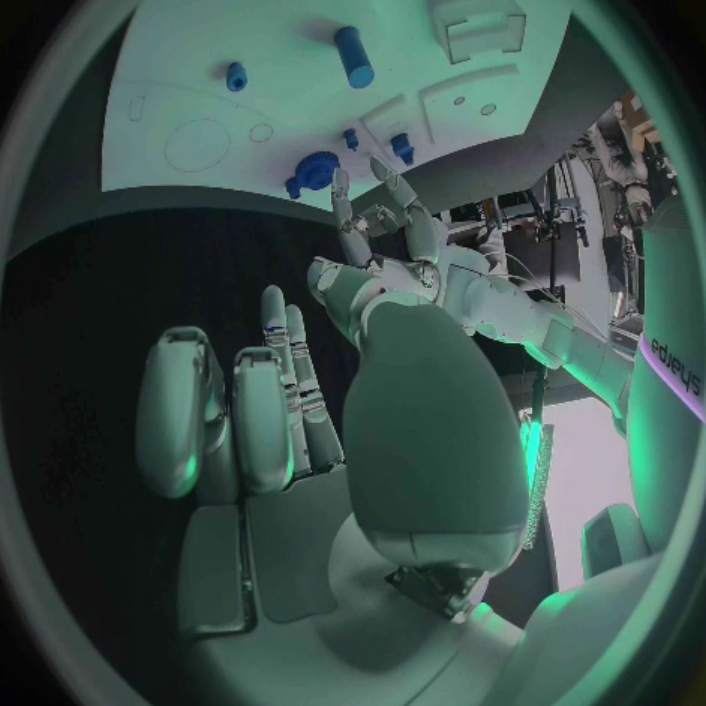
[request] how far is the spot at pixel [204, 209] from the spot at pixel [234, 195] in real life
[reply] 4.6 centimeters
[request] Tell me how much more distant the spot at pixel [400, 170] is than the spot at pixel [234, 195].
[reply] 7.5 centimeters
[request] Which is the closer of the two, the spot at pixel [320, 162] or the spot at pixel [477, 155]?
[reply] the spot at pixel [320, 162]
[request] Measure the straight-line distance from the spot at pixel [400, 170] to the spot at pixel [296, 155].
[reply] 19.0 centimeters
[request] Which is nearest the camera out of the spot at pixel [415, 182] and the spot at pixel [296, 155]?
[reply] the spot at pixel [296, 155]
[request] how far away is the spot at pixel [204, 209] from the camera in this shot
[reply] 20.3 centimeters
